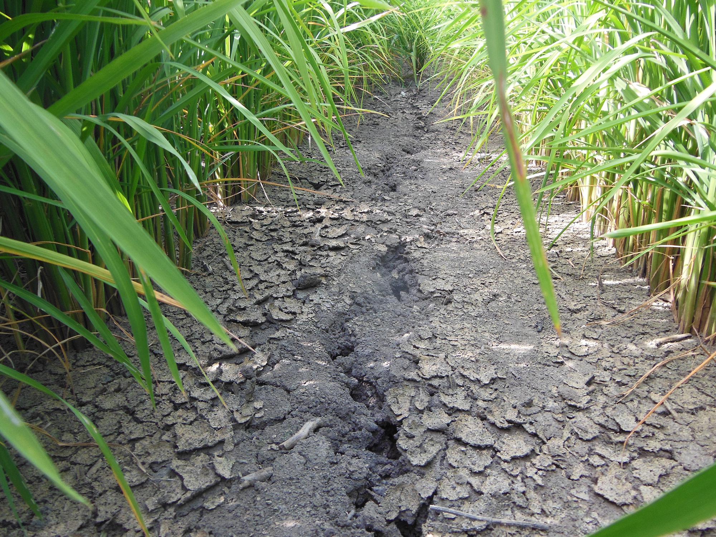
deeper object, the cracked soil flake near (473, 431) vs the small twig on soil near (489, 519):
The cracked soil flake
nearer to lens (point (474, 341) / point (715, 434)):
Point (715, 434)
point (586, 433) camera range:
29.1 cm
camera-to-point (107, 371) distance:
31.0 cm
range the cracked soil flake near (473, 431) to the small twig on soil near (489, 519):
4.9 cm
Euclidean distance point (715, 434) to point (107, 371):
31.0 cm
